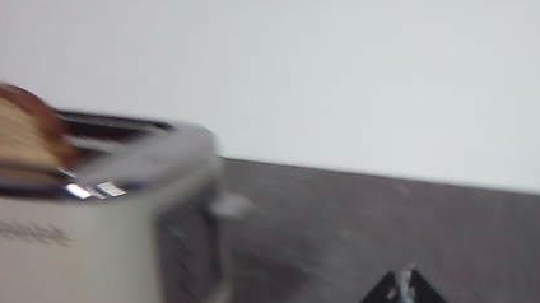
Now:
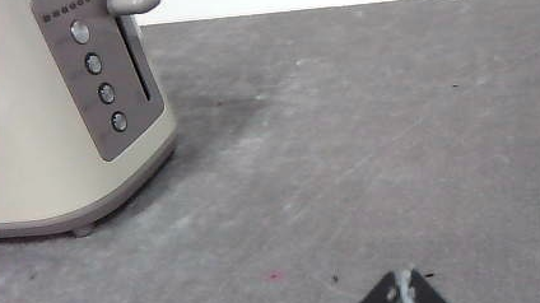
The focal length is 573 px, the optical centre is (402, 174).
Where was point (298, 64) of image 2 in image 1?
[342, 237]
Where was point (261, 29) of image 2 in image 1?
[315, 187]
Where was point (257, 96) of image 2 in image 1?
[303, 267]
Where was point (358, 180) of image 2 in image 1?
out of view
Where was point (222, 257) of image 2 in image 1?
out of view
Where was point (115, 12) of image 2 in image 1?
[213, 216]
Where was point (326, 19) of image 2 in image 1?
[374, 189]
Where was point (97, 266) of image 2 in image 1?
out of view
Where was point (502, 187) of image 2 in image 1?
out of view
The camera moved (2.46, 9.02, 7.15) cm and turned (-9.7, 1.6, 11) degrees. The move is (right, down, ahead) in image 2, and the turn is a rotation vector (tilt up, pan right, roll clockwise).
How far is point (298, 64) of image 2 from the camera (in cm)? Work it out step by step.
Match in image 1: (342, 237)
Lens distortion: small
Without the rotation = (342, 237) rotated by (9.7, -1.6, -11) degrees = (330, 152)
Disparity in y = 152 − 64 = 88 px
Pixels from centre = 152 − 174 = -22 px
Depth = (focal length × move down − pixels from centre × move ahead) / disparity = (573 × 9.02 − (-22) × 7.15) / 88 = (5168.46 − (-157.3)) / 88 = 5325.76 / 88 = 60.5 cm
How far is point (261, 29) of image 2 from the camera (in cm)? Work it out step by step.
Match in image 1: (315, 187)
Lens distortion: small
Without the rotation = (315, 187) rotated by (9.7, -1.6, -11) degrees = (293, 108)
Disparity in y = 108 − 29 = 79 px
Pixels from centre = 108 − 174 = -66 px
Depth = (focal length × move down − pixels from centre × move ahead) / disparity = (573 × 9.02 − (-66) × 7.15) / 79 = (5168.46 − (-471.9)) / 79 = 5640.36 / 79 = 71.4 cm
